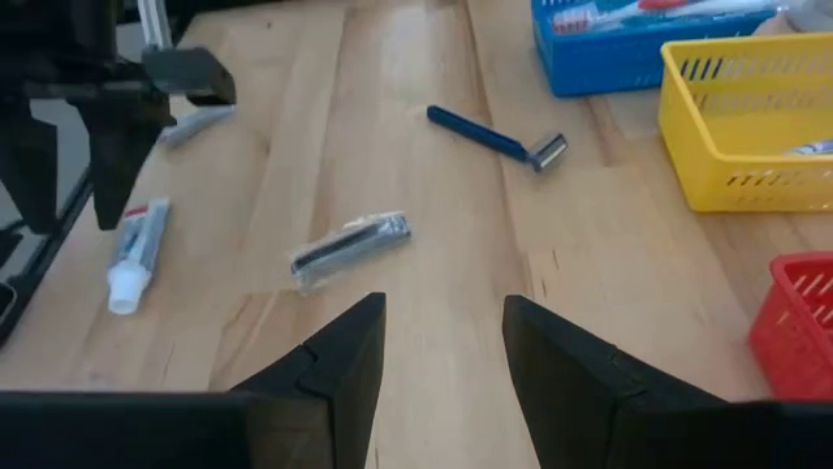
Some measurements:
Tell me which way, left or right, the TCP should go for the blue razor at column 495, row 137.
Right
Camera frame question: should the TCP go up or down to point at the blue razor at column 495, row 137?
Up
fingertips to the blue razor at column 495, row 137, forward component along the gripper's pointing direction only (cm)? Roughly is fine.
Roughly 22 centimetres
